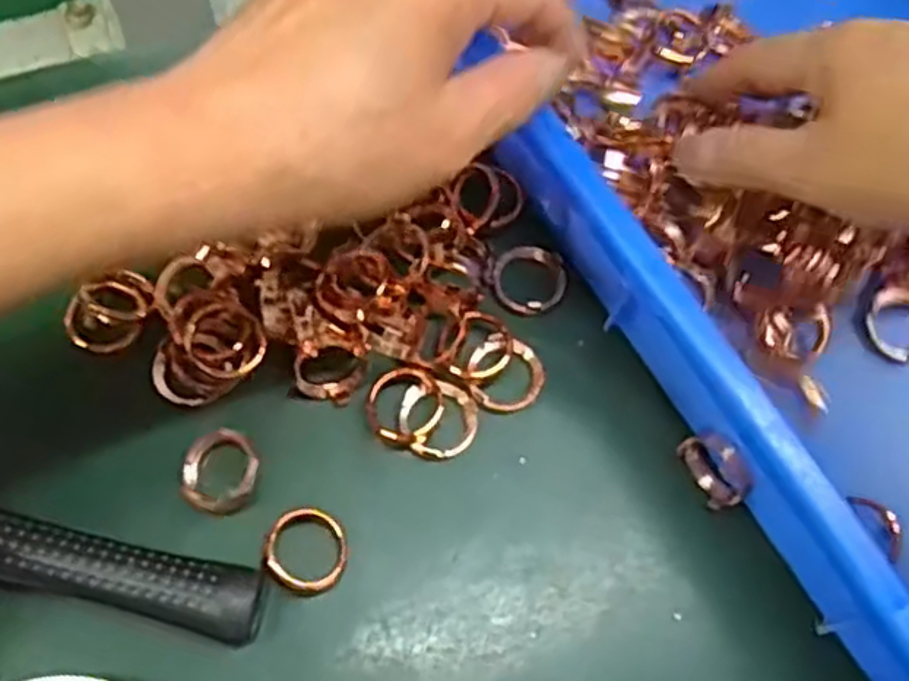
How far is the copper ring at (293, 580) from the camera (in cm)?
30.7
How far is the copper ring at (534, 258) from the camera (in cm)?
35.4
